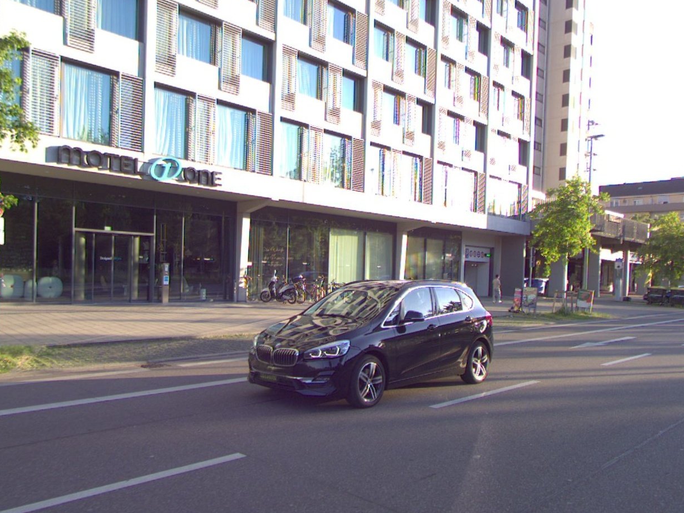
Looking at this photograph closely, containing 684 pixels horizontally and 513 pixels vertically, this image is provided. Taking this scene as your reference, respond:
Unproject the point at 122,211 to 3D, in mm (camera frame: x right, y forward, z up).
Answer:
(-22152, 53980, 4460)

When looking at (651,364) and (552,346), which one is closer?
(651,364)

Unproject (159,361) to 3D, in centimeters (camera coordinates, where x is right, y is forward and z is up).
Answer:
(-347, 1012, -190)

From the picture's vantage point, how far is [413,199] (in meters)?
29.3

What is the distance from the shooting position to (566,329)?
63.7 ft

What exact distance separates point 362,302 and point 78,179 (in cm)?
1375

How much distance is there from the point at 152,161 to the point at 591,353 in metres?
13.8

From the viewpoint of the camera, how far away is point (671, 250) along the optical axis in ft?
139

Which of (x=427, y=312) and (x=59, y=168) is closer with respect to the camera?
(x=427, y=312)

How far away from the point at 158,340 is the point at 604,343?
1112 cm

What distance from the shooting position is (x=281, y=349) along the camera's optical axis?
7083 millimetres

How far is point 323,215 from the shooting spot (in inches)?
1089

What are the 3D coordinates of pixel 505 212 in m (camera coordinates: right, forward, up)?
(10.27, 37.42, 2.70)

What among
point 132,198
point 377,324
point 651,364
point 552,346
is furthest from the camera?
point 132,198

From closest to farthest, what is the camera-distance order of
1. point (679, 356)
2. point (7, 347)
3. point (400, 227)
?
point (7, 347)
point (679, 356)
point (400, 227)

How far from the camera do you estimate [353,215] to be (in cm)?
2941

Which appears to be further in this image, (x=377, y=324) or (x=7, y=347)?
(x=7, y=347)

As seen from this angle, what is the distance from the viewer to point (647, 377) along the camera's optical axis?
378 inches

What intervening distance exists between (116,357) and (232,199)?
14.2 metres

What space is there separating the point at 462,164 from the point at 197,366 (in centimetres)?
2616

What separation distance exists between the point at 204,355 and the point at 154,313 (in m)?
6.49

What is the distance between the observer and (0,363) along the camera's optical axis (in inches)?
337

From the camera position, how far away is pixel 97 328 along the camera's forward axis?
41.6 feet
